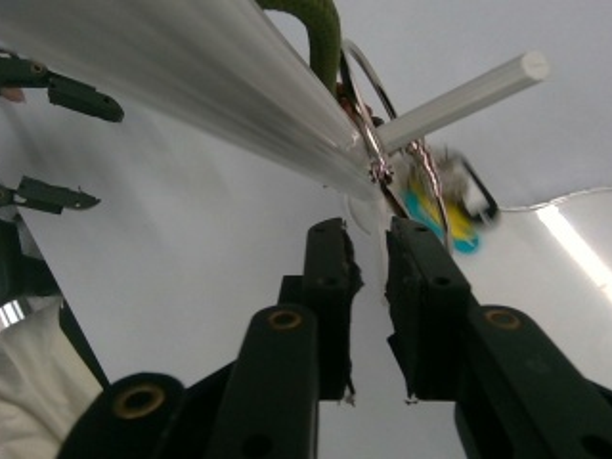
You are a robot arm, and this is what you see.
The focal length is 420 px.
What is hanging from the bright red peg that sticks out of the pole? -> The peg isn't red; it's white or pale grey.
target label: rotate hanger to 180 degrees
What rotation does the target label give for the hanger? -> 180 degrees
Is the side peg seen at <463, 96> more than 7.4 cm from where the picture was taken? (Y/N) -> Y
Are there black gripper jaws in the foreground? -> Yes, two black gripper jaws are in the foreground.
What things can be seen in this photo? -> Black gripper jaws, a pale pole with a side peg, shiny metal loops, a curved green item, a blurry yellow and teal item, another dark gripper at the left, and cream fabric.
